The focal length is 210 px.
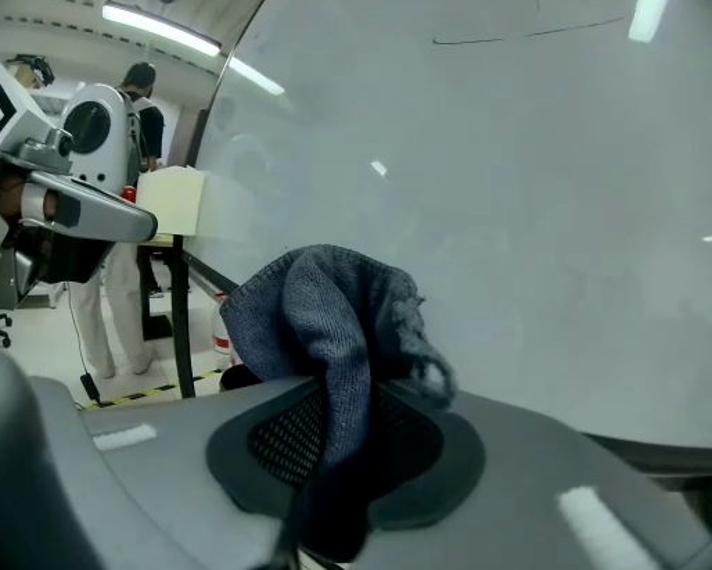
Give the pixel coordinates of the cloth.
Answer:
(328, 315)

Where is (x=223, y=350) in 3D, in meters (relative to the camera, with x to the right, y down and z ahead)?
(-0.670, 0.339, 0.954)

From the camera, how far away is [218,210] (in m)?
0.25

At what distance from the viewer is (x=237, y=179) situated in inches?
8.75

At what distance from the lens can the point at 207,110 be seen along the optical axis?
294mm

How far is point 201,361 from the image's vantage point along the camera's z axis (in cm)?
106.9

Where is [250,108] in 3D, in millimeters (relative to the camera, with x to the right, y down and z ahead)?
(-147, -239, 215)

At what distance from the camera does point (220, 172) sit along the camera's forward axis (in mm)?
249

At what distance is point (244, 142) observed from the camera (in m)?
0.22

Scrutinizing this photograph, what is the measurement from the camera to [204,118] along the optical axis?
0.979 ft

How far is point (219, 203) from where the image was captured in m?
0.25
